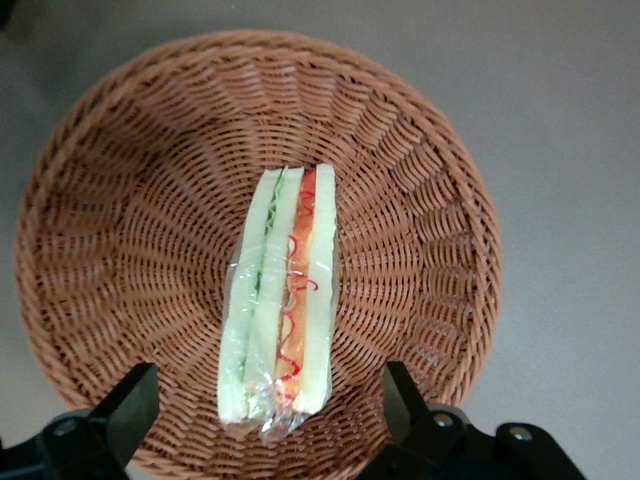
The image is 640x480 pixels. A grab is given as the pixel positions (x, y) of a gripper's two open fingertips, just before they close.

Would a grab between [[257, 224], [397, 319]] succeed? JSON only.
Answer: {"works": false, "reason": "slips"}

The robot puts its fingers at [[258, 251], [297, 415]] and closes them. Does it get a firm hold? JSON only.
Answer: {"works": false, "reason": "slips"}

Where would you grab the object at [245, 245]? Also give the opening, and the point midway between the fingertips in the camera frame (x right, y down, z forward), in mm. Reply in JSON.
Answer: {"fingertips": [[207, 309], [353, 322]], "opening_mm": 73, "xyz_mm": [-21, 35, 192]}

